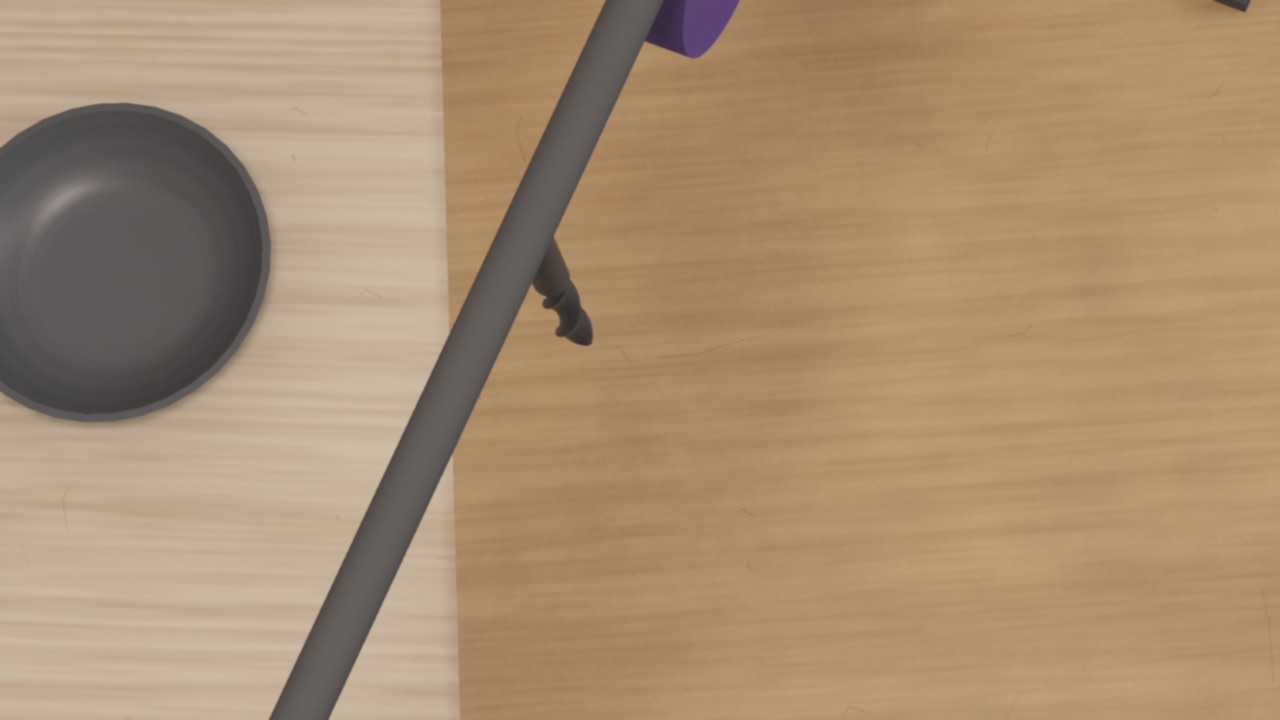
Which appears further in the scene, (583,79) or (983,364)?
(983,364)

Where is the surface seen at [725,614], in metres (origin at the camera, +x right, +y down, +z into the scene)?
(0.029, 0.087, 1.732)

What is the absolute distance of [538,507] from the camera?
1.751 m

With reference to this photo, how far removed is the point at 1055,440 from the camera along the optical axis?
1.736m

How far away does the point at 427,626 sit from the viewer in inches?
68.74

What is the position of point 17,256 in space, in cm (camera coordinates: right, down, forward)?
(-22.2, -3.7, 179.7)

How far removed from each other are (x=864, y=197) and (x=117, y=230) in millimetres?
266

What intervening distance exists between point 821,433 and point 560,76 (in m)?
0.163

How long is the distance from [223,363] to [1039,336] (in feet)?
0.930

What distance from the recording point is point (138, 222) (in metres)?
1.797

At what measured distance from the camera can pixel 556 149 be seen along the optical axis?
1289mm

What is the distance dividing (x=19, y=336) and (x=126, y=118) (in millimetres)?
86

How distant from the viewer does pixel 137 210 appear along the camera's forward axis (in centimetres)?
179.9

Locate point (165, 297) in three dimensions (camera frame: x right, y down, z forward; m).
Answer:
(-0.168, -0.022, 1.788)

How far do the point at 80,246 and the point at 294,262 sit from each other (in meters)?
0.077

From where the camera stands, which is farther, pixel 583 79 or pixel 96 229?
pixel 96 229

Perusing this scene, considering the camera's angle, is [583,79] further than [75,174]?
No

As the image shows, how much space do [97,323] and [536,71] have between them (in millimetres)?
180

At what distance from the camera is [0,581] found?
176.9 centimetres

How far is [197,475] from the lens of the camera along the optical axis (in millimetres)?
1772

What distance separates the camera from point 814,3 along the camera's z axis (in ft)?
5.882
